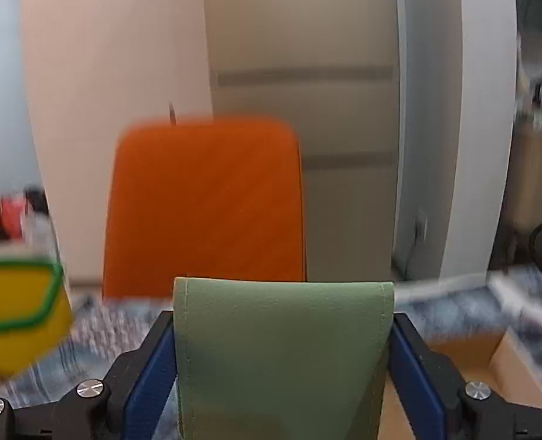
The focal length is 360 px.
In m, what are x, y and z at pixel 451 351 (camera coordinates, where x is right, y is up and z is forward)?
(0.159, -0.116, 0.276)

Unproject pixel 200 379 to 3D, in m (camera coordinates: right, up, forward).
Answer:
(-0.023, -0.052, 0.108)

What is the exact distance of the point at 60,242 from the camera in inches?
63.85

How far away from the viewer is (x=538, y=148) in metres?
1.045

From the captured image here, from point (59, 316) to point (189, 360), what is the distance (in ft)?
0.840

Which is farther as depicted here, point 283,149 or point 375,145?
point 375,145

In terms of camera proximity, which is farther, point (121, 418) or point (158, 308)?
point (158, 308)

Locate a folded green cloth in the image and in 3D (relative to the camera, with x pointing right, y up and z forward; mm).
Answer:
[282, 395], at (3, -57, 107)

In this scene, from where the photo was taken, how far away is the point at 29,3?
113.8cm

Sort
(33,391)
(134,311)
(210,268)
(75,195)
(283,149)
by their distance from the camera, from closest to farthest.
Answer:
(33,391) < (134,311) < (283,149) < (210,268) < (75,195)

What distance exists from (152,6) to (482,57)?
125.2cm

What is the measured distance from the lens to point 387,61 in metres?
0.888

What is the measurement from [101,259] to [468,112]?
5.701 feet

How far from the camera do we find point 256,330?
108 mm

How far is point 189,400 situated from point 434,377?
78mm

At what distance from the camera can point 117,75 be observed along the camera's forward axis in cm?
133.1

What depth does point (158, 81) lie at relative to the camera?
4.452 feet

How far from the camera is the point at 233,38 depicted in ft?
2.786
